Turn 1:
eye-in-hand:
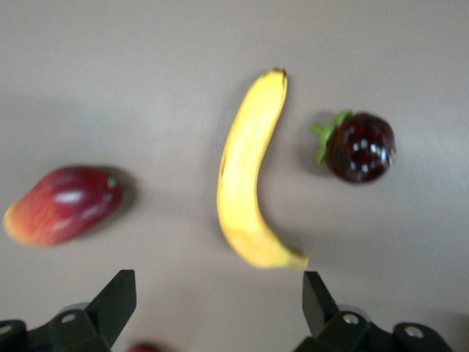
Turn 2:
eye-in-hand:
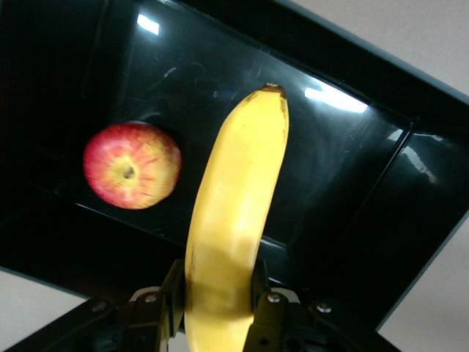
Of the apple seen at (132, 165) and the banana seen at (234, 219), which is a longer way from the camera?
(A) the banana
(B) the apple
(B)
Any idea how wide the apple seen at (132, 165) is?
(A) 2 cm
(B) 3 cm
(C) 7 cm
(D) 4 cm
(C)
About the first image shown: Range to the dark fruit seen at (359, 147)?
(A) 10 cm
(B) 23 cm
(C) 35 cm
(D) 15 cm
(B)
